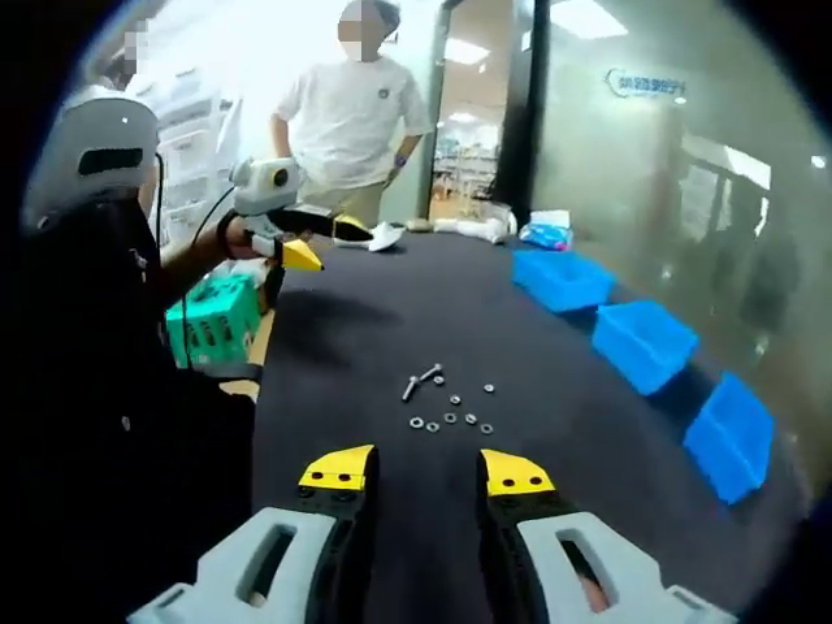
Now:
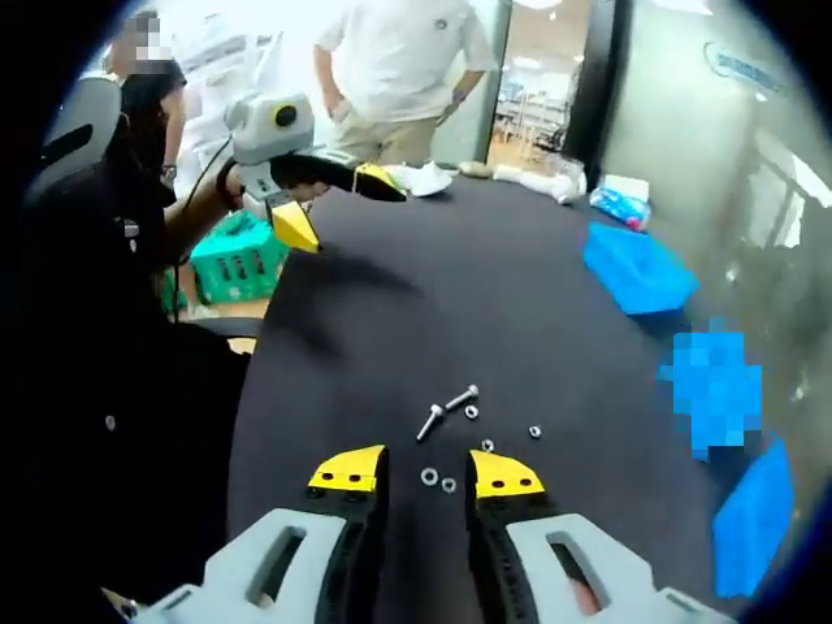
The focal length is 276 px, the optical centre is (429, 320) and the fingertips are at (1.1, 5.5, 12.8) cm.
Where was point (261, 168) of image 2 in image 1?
[260, 218]
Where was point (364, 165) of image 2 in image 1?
[340, 216]
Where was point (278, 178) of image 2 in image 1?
[278, 225]
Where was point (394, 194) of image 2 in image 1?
[367, 235]
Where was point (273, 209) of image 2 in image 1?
[284, 243]
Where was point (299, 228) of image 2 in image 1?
[307, 254]
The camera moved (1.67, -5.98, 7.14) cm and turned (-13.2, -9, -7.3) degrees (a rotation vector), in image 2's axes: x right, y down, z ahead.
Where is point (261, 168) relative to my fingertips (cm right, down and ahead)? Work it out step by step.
Match in image 1: (260, 218)
Lens distortion: too large to triangulate
Estimated depth: about 19.1 cm
Right of the camera: about -15.5 cm
Down from the camera: about -14.1 cm
Offset = (right, down, depth) - fingertips = (-15.5, -14.1, 19.1) - (1.1, 5.5, 12.8) = (-16.6, -19.6, 6.3) cm
If I closed now, would that point be between the fingertips? no
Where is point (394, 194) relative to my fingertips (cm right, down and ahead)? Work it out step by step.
Match in image 1: (367, 235)
Lens distortion: too large to triangulate
Estimated depth: about 22.6 cm
Right of the camera: about -3.1 cm
Down from the camera: about -11.2 cm
Offset = (right, down, depth) - fingertips = (-3.1, -11.2, 22.6) - (1.1, 5.5, 12.8) = (-4.2, -16.7, 9.8) cm
If I closed now, would that point be between the fingertips? no
